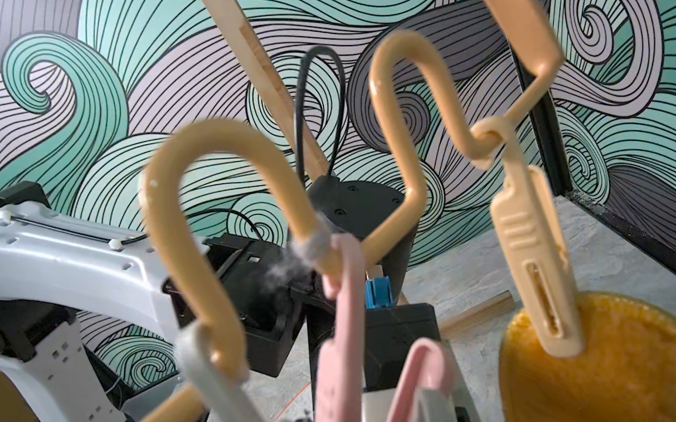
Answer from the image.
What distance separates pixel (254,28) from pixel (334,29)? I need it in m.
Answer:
About 0.12 m
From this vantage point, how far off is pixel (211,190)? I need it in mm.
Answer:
About 719 mm
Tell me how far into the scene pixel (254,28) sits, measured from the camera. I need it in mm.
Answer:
About 635 mm
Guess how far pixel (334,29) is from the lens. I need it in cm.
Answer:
About 63 cm
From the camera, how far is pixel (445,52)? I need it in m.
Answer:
About 0.63 m
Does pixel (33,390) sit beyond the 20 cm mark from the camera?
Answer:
Yes
